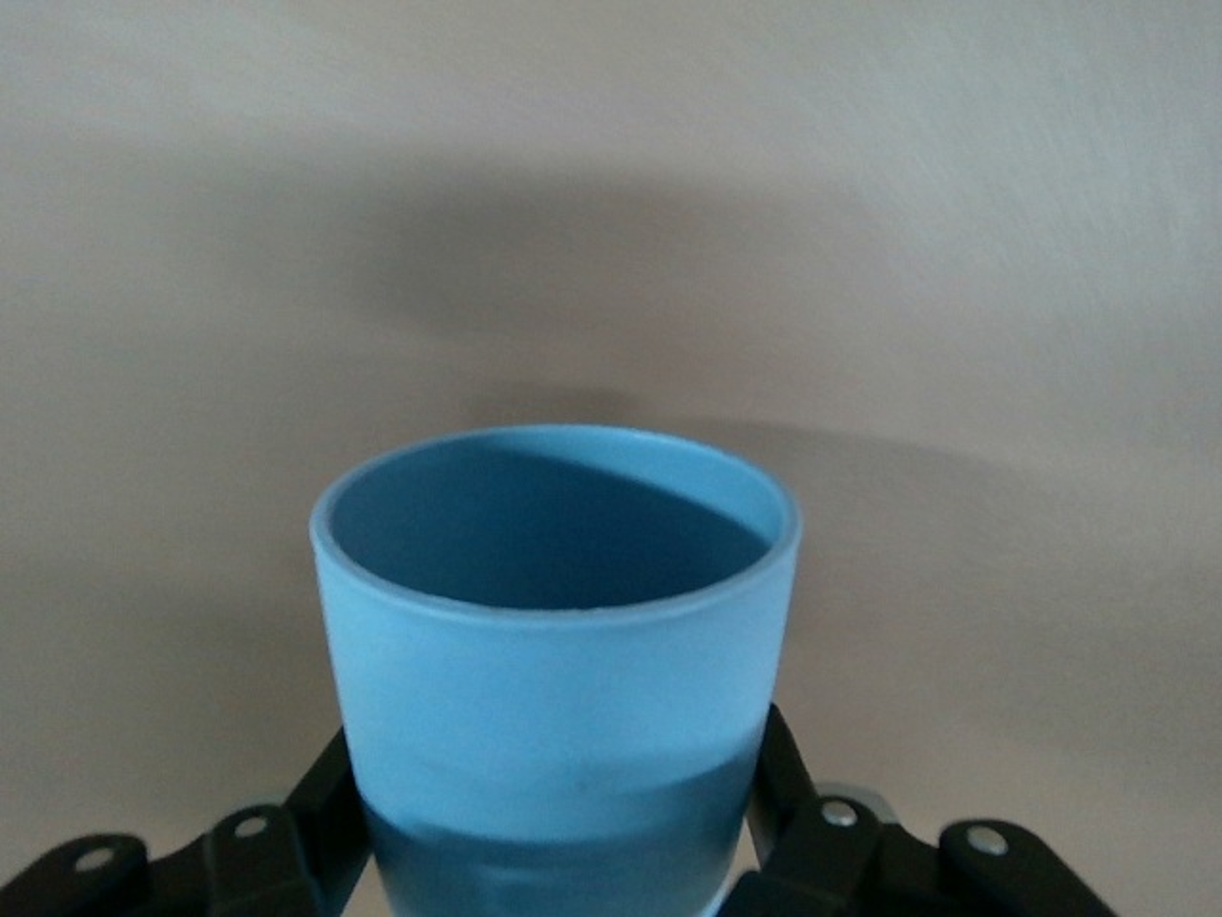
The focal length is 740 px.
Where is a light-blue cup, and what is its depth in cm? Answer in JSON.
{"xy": [541, 740], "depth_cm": 10.2}
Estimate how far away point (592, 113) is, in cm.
16.7
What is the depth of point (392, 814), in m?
0.116
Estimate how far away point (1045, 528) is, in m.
0.183
